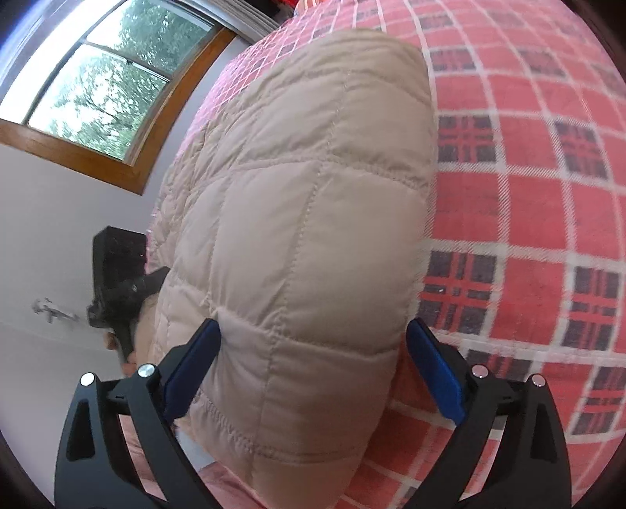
In the actual world, the spot at 385,316 is how far from the spot at 409,437? [inches]
3.8 in.
In the actual world, the spot at 434,219 is how far from the spot at 129,163? [inches]
59.6 in.
In the actual world, the spot at 500,163 is how far from the spot at 324,264? [inches]
5.4 in.
